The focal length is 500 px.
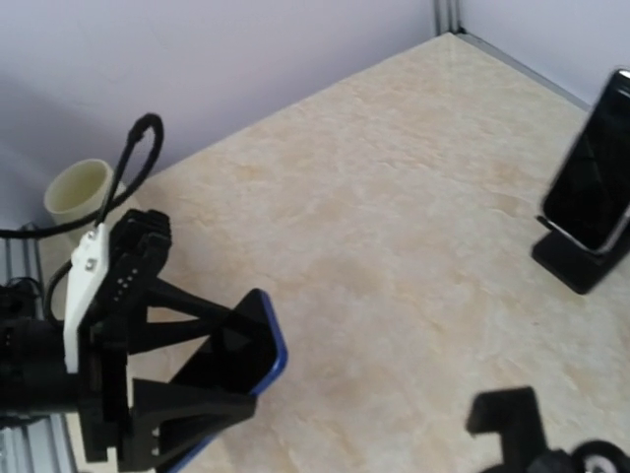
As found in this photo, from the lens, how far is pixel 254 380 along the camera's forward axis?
0.291 m

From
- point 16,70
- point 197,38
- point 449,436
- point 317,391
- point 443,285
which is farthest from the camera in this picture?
point 197,38

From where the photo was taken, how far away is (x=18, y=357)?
0.249 meters

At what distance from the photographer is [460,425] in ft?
1.259

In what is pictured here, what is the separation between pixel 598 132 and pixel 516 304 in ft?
0.556

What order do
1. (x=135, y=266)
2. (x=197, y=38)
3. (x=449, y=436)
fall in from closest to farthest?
(x=135, y=266)
(x=449, y=436)
(x=197, y=38)

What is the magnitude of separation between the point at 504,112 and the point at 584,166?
236mm

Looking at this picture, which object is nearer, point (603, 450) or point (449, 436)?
point (603, 450)

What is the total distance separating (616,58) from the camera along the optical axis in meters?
0.535

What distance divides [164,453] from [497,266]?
0.347 meters

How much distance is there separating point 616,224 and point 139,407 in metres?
0.380

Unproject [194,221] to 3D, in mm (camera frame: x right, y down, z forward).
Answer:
(-141, -19, 605)

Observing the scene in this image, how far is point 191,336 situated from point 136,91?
1.404 ft

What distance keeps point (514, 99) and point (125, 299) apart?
57.0 centimetres

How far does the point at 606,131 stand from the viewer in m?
0.378

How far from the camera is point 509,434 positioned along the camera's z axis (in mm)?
172

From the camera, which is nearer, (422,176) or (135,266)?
(135,266)

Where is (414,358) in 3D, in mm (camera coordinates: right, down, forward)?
(92, 107, 431)

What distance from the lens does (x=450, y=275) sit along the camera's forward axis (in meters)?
0.477

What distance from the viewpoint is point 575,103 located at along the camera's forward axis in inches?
23.59

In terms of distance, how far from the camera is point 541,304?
0.435 m

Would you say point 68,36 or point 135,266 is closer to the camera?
point 135,266

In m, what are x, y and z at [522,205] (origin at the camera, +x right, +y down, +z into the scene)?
(0.226, -0.033, 0.511)
